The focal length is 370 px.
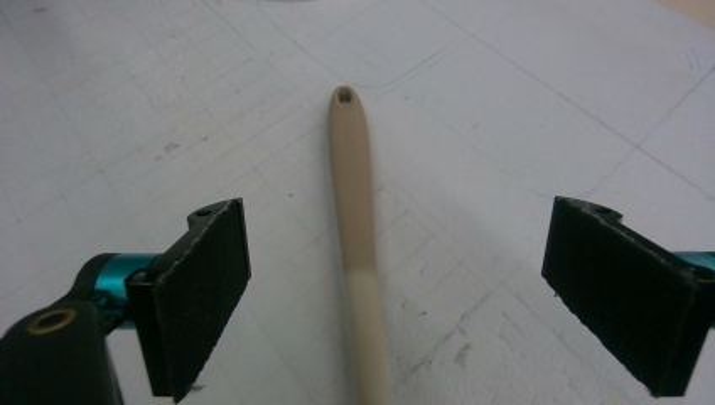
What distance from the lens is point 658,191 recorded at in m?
0.20

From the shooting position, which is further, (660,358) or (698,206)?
(698,206)

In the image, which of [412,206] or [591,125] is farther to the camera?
[591,125]

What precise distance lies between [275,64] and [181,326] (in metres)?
0.21

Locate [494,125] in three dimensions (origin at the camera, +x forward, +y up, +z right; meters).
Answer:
(0.220, 0.047, 0.084)

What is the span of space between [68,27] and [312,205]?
0.24 metres

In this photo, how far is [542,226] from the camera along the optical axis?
0.19 m

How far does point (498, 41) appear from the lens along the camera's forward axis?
0.825ft

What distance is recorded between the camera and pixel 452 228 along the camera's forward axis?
0.623 ft

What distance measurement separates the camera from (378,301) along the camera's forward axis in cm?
16.6

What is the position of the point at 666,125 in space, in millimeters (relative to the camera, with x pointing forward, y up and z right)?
(217, 46, 186)

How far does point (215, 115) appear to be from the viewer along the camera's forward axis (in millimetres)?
224

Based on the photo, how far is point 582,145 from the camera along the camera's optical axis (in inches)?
8.36

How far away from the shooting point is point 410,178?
0.20m

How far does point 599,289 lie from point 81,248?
21.8cm

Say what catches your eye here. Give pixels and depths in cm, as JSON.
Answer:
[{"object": "handle", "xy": [360, 221], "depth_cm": 18.0}]

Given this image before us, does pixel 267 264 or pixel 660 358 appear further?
pixel 267 264

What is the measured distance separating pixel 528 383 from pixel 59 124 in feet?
0.97
